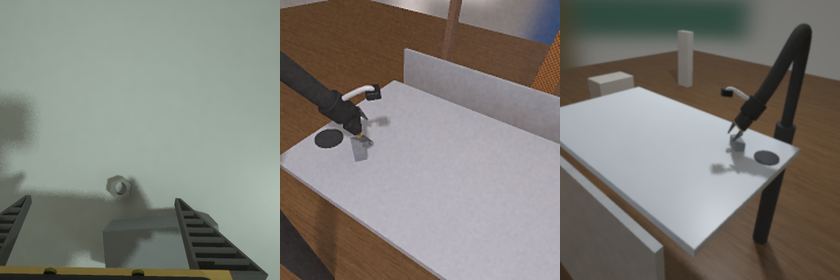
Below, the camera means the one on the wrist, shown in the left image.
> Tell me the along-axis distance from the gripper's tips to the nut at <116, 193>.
4 cm.
